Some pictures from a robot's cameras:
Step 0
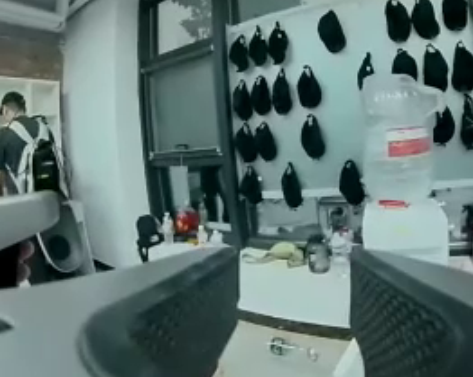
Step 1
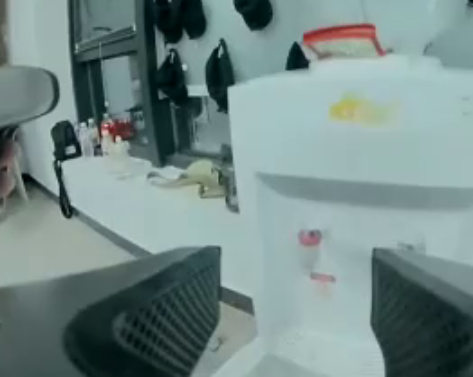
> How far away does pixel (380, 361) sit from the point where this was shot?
0.34 metres
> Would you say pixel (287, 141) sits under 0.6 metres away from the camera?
yes
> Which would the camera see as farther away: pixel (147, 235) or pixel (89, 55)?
pixel (89, 55)
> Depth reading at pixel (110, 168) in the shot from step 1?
1.35 metres
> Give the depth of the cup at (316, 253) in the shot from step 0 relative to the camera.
1.48 metres
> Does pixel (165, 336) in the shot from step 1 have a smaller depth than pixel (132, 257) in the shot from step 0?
yes
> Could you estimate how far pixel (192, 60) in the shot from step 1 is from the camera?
1.17 metres
